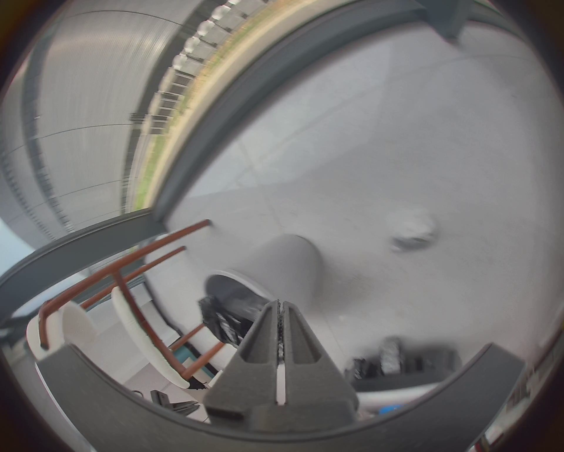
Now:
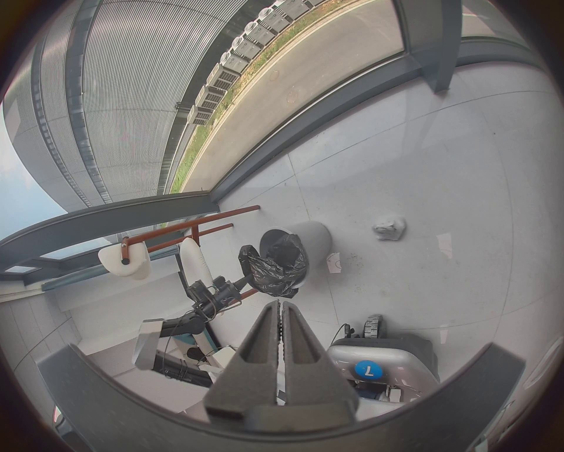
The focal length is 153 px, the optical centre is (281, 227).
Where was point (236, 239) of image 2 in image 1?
[193, 265]
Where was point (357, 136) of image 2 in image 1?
[342, 92]
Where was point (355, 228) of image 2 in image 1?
[357, 238]
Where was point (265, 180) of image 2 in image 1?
[210, 183]
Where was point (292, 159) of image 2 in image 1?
[243, 145]
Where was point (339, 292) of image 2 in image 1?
[340, 321]
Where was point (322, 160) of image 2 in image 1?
[290, 137]
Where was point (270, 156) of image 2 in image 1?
[212, 145]
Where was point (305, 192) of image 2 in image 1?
[269, 192]
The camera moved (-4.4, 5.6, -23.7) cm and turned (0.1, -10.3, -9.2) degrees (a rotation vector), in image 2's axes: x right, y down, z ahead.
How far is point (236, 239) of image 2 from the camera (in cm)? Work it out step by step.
In image 1: (193, 265)
Lens distortion: too large to triangulate
Estimated depth ≈ 108.2 cm
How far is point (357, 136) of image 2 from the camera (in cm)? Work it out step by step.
In image 1: (342, 92)
Lens distortion: too large to triangulate
Estimated depth ≈ 45.7 cm
